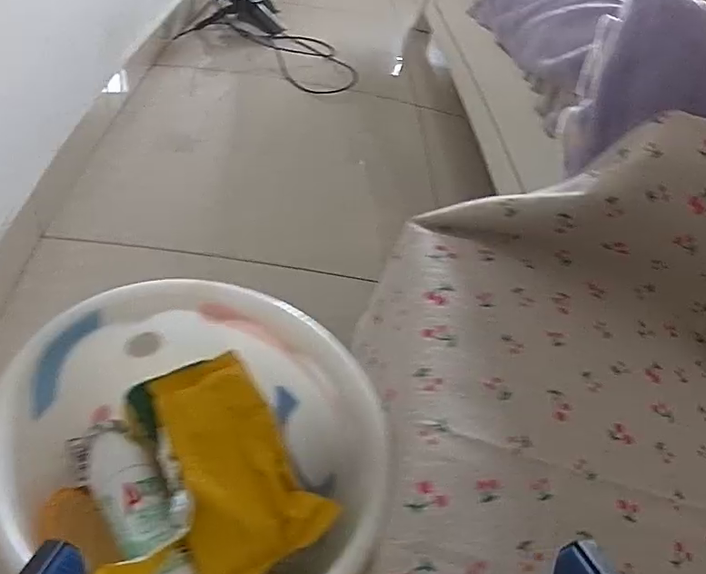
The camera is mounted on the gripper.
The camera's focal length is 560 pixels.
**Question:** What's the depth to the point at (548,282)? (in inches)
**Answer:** Roughly 13.5 in from the viewpoint.

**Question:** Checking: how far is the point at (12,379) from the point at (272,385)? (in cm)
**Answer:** About 14.9 cm.

